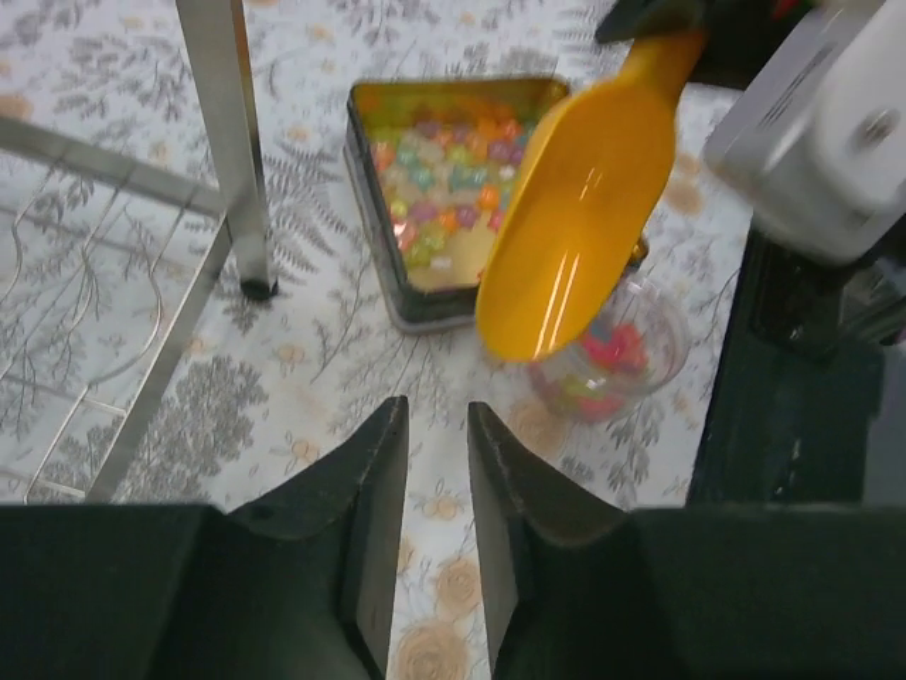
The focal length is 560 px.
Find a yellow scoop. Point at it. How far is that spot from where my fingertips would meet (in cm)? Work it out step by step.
Where the fingertips would meet: pixel (436, 412), depth ≈ 14.9 cm
Yellow scoop: pixel (602, 149), depth ≈ 22.8 cm
Ahead = object depth - fingertip depth = 22.8 - 14.9 = 7.9 cm
Right of the fingertips ≈ 6.8 cm
Down from the fingertips ≈ -9.9 cm
Straight-line distance = √(ahead² + right² + down²) = √(7.9² + 6.8² + (-9.9)²) = 14.4 cm
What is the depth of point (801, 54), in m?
0.12
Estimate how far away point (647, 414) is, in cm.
37.7
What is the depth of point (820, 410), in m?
0.41
